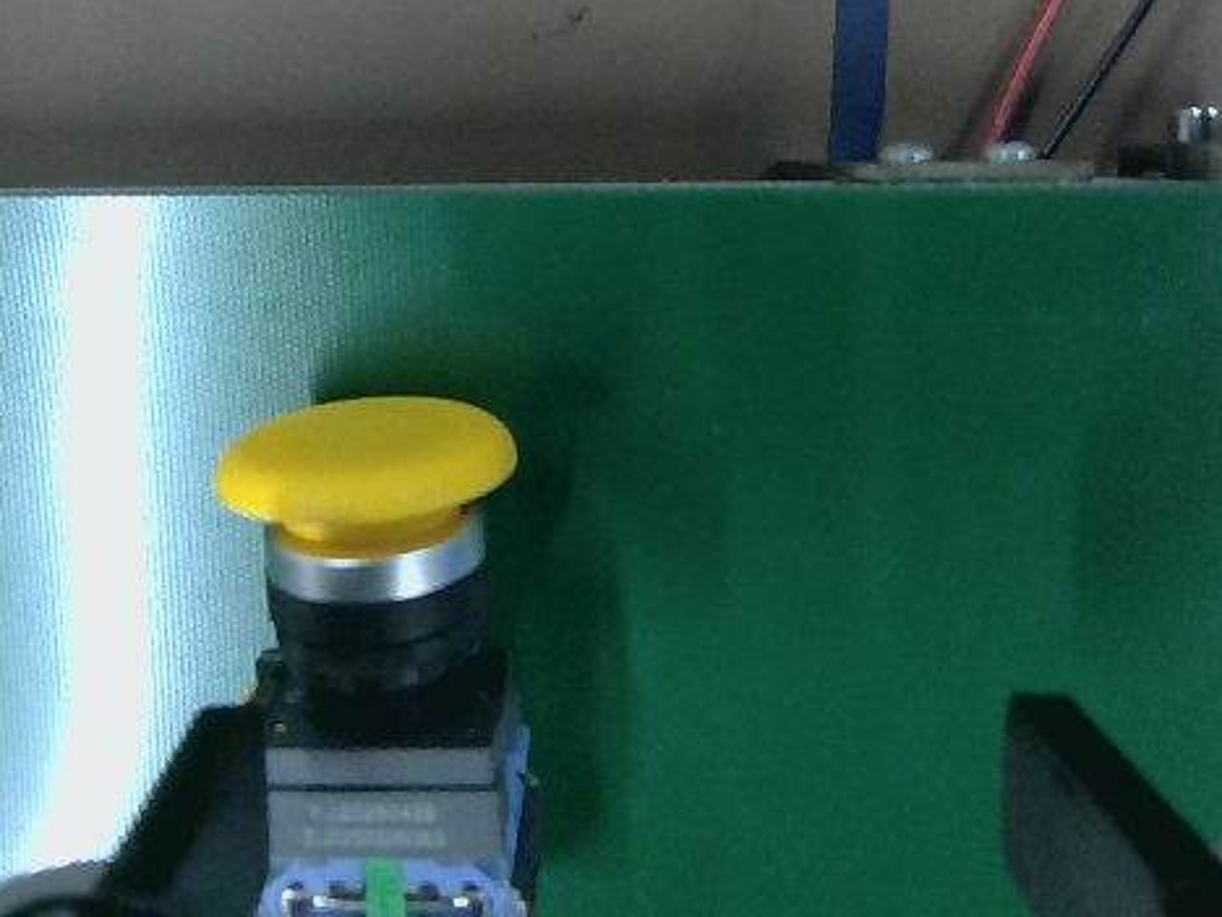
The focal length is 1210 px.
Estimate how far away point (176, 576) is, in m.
0.183
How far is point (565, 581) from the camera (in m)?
0.179
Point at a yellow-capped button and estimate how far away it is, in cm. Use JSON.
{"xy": [356, 474], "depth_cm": 15.1}
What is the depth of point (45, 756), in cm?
18.7
